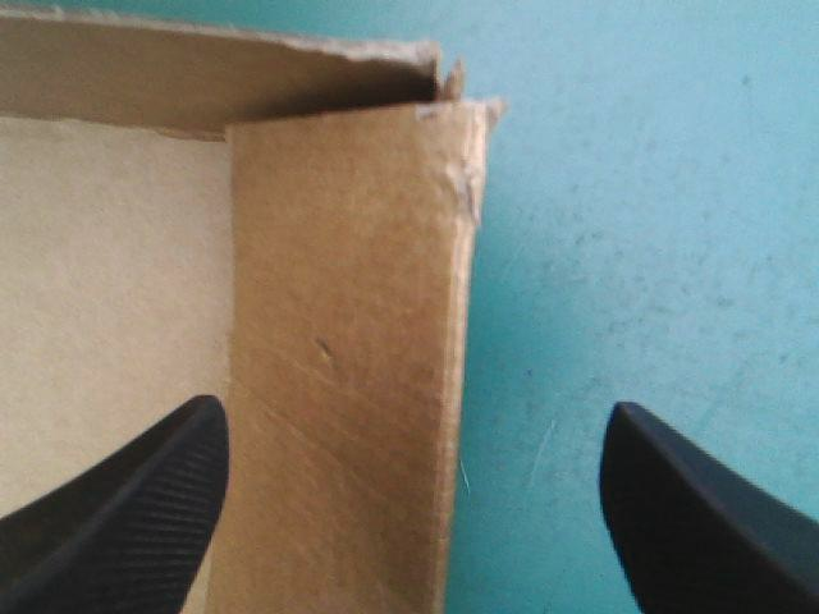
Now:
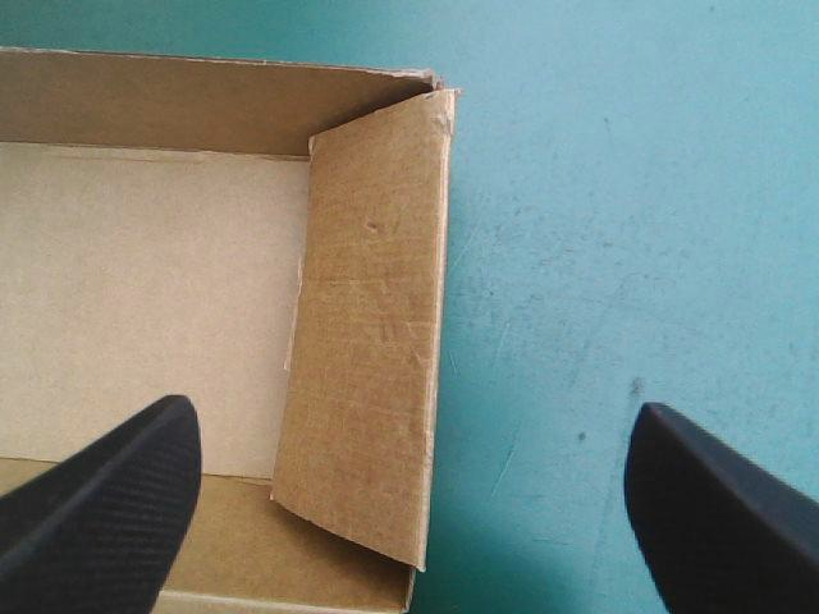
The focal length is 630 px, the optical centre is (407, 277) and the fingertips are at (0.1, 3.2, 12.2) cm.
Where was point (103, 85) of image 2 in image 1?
out of view
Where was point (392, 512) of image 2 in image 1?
out of view
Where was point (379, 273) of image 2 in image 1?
[335, 447]
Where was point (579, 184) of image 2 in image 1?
[687, 197]
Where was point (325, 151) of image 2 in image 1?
[249, 162]
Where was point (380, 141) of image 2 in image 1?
[334, 184]
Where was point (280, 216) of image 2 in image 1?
[195, 235]
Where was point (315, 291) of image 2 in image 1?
[244, 407]
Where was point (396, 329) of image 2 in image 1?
[360, 578]
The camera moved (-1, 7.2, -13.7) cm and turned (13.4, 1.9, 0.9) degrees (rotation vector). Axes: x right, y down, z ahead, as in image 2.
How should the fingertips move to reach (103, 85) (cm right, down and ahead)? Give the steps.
In image 1: out of view, so can't triangulate
Estimated depth ≈ 28.5 cm
Right of the camera ≈ -13.6 cm
Down from the camera ≈ -8.6 cm
Offset = (right, down, depth) - fingertips = (-13.6, -8.6, 28.5) - (0.1, 3.2, 12.2) = (-13.7, -11.8, 16.3) cm
Between the fingers? no
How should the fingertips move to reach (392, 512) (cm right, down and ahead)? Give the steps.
In image 1: out of view, so can't triangulate
Estimated depth ≈ 22.6 cm
Right of the camera = (x - centre x) · depth / focal length = (392 - 407) · 22.6 / 630 = -0.5 cm
Down from the camera = (y - centre y) · depth / focal length = (512 - 277) · 22.6 / 630 = 8.4 cm
Offset = (right, down, depth) - fingertips = (-0.5, 8.4, 22.6) - (0.1, 3.2, 12.2) = (-0.6, 5.2, 10.4) cm
Between the fingers? no
